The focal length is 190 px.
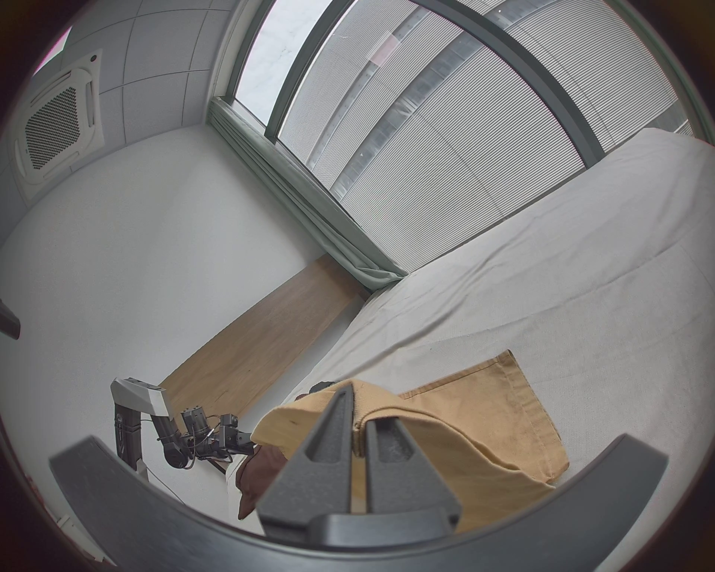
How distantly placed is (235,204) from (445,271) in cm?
145.0

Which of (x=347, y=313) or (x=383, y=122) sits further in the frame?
(x=347, y=313)

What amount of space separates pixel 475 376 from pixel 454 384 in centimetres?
4.1

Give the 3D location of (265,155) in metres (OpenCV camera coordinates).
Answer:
(-0.681, -0.983, 1.177)

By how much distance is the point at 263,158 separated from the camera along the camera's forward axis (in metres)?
1.222

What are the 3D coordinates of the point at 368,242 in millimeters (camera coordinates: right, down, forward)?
(76, -292, 1247)

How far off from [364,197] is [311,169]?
505 millimetres

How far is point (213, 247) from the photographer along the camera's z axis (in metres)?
1.028

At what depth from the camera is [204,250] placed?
99.2 cm

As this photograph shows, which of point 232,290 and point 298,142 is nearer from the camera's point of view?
point 232,290

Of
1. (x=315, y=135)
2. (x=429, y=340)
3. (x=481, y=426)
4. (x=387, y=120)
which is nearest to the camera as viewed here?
(x=481, y=426)

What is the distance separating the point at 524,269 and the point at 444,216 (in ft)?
2.232

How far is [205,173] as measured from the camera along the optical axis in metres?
1.149

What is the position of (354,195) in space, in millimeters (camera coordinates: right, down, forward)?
(-15, -613, 1216)

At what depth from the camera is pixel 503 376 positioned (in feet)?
0.807

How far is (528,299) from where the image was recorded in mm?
323

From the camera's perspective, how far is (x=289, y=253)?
1.302 meters

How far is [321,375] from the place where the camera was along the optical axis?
2.688 feet

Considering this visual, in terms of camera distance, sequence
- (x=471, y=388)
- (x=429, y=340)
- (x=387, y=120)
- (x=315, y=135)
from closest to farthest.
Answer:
1. (x=471, y=388)
2. (x=429, y=340)
3. (x=387, y=120)
4. (x=315, y=135)

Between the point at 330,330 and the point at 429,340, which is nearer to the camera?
the point at 429,340

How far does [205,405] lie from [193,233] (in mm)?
1015

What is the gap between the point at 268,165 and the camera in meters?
1.238

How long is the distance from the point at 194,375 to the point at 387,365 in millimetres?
931
